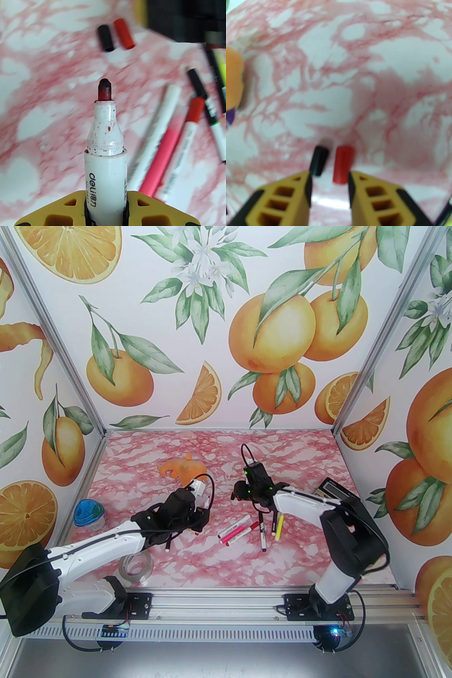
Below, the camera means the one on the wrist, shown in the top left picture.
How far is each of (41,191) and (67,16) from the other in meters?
0.196

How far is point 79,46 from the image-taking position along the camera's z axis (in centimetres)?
22.9

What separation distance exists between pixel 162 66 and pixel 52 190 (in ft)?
0.643

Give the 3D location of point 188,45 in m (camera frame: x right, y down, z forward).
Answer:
(0.115, -0.100, 0.294)

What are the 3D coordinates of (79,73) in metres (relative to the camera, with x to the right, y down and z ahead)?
(-0.036, -0.042, 0.222)

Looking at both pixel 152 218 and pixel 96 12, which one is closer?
pixel 152 218

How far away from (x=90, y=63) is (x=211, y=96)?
0.600 feet

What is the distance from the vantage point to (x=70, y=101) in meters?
0.213

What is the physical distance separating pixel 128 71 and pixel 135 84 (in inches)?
0.69

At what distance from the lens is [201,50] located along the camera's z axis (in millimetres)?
303

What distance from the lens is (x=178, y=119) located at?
25.4 centimetres

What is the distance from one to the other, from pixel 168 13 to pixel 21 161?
184mm

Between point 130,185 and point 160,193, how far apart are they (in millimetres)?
37

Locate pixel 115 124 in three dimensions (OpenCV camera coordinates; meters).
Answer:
(0.001, 0.004, 0.071)

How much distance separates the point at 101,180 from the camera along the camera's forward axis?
0.072 metres

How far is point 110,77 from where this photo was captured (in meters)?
0.234

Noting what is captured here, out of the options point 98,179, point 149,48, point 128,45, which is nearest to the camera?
point 98,179

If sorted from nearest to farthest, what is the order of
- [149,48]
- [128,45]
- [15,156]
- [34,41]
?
[15,156] < [34,41] < [128,45] < [149,48]

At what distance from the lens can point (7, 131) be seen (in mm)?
184

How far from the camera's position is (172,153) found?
0.236 metres

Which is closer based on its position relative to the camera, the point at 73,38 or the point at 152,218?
the point at 152,218

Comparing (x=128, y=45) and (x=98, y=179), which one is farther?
(x=128, y=45)

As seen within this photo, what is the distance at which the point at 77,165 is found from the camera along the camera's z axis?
20.3 cm
